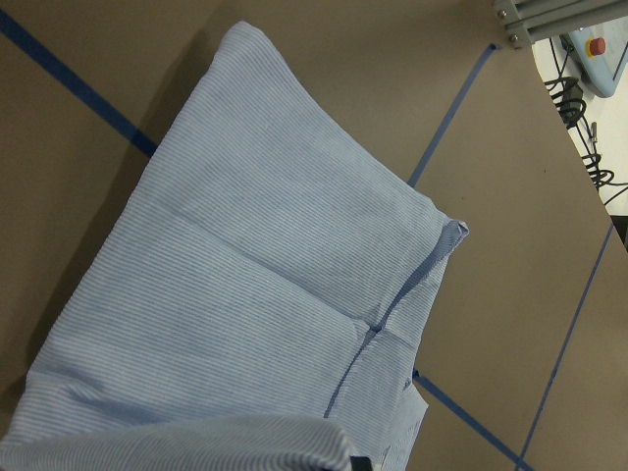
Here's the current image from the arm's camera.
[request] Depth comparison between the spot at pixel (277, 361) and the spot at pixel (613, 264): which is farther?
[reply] spot at pixel (613, 264)
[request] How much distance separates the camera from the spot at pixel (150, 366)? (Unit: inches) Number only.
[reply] 12.1
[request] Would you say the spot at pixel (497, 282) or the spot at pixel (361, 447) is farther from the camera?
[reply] spot at pixel (497, 282)
